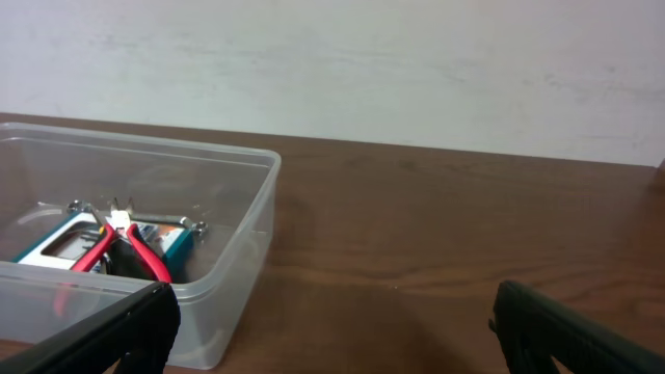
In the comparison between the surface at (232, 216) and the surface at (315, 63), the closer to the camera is the surface at (232, 216).
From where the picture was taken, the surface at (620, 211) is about 0.46 metres away.
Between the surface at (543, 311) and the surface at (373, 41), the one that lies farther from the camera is the surface at (373, 41).
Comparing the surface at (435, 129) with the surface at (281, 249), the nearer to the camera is the surface at (281, 249).
